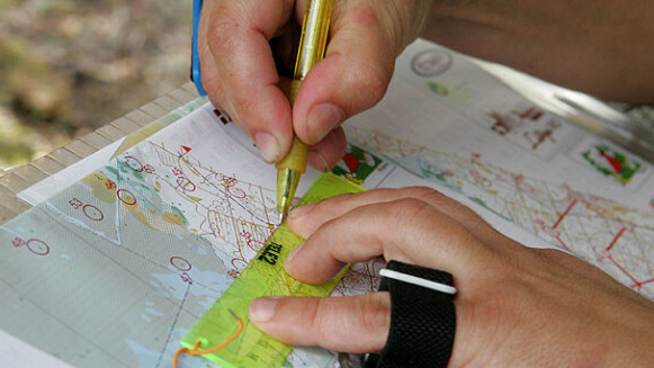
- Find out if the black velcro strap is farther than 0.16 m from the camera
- yes
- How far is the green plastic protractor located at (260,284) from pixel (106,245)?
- 0.062 m
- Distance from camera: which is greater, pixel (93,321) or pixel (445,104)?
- pixel (445,104)
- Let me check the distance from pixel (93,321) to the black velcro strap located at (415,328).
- 0.115 m
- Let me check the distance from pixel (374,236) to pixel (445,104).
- 0.187 m
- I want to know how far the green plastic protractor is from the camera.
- 0.402 m
